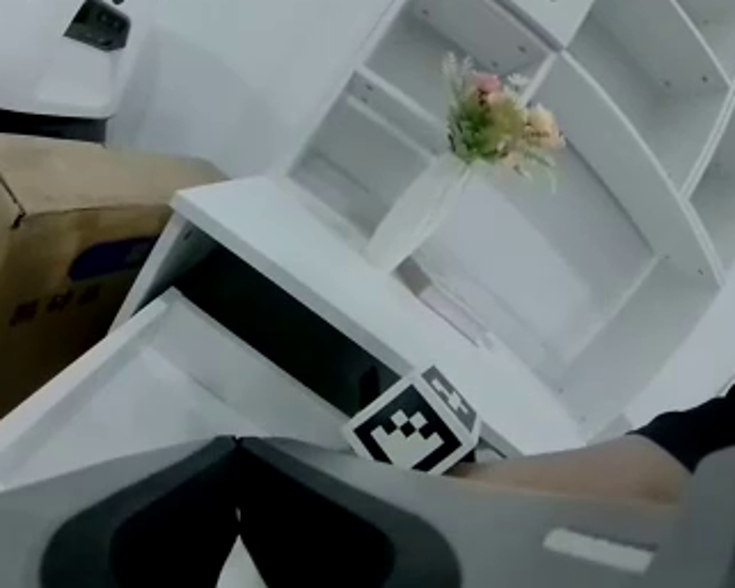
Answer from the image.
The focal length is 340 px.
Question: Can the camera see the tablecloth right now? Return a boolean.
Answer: False

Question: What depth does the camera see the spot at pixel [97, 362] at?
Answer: 21.4 cm or so.

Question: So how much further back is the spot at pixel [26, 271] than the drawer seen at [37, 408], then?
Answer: The spot at pixel [26, 271] sits 9.4 cm further back.

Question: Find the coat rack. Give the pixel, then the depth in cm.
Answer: I don't see the coat rack anywhere in the frame.

